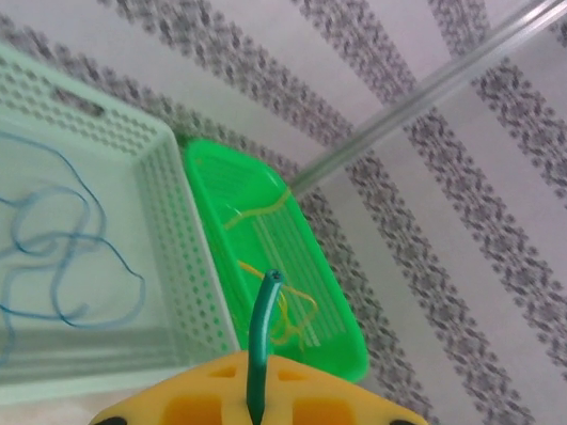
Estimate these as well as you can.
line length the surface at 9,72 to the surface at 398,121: 641 millimetres
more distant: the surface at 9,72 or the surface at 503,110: the surface at 503,110
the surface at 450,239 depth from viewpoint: 743 millimetres
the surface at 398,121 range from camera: 812 millimetres
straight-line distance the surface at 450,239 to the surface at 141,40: 578 millimetres
